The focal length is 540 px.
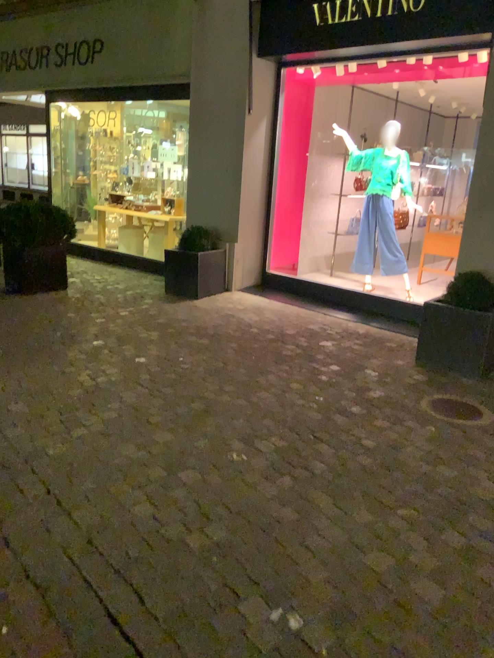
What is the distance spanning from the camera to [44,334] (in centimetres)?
443

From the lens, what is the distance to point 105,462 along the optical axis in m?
2.64

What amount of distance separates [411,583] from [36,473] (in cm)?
168

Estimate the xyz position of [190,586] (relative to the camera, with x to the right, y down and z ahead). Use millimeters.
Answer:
(-193, 920, 1894)

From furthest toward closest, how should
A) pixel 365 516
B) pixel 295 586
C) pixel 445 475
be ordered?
pixel 445 475, pixel 365 516, pixel 295 586

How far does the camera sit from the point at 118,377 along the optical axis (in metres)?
3.67

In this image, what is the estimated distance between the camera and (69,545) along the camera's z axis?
206 centimetres

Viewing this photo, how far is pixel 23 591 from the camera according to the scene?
1.82 m

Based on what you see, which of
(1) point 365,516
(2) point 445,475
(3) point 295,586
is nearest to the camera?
(3) point 295,586

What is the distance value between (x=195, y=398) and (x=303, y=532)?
1396 millimetres

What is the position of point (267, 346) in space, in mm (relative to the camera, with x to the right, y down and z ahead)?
(174, 204, 4398)

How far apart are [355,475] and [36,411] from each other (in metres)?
1.82

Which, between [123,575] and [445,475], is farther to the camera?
[445,475]

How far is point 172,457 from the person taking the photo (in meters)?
2.72

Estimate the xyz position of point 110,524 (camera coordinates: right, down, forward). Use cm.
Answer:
(-54, 82, 219)

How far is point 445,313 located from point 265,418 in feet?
5.85

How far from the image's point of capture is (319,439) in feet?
9.72

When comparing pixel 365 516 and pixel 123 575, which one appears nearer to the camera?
pixel 123 575

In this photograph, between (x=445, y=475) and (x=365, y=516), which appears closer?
(x=365, y=516)

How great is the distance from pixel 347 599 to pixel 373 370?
2314 mm

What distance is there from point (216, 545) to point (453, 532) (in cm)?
98

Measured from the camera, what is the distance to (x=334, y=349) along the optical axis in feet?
14.5

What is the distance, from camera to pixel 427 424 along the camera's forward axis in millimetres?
3223
